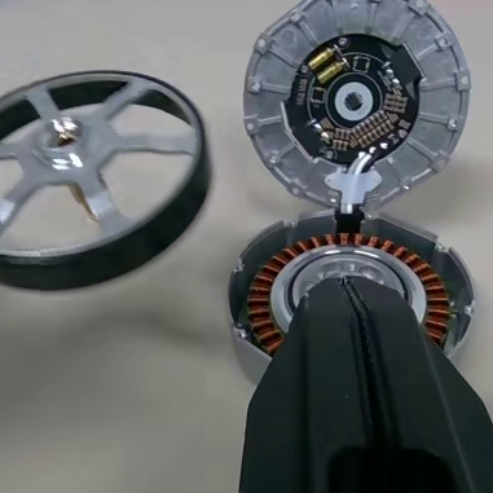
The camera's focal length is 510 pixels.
If the round silver-grey metal lid and the round shallow motor housing swapped places, on which side of the round silver-grey metal lid would the round shallow motor housing then be in the image, right or left? Format: JSON
Answer: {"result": "right"}
If you kept only the pixel columns with index above width / 2, would the round shallow motor housing still be visible? Format: JSON
Answer: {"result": "no"}
To move the round silver-grey metal lid farther from the middle of the picture, which way would it have to go, right or left? Format: JSON
Answer: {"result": "right"}
